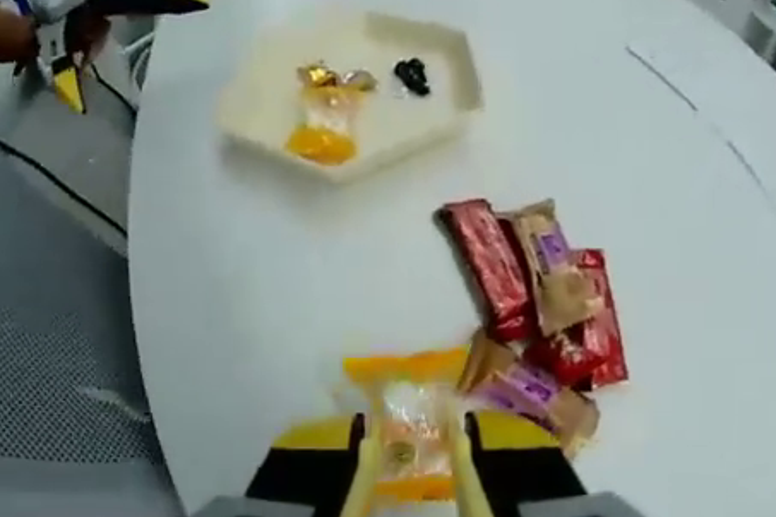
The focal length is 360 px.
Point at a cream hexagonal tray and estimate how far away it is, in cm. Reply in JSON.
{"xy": [399, 124], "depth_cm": 25.7}
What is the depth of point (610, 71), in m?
0.318
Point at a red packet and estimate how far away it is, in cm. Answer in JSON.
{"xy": [468, 221], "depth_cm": 21.0}
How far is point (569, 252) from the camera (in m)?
0.188
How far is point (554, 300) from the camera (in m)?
0.178
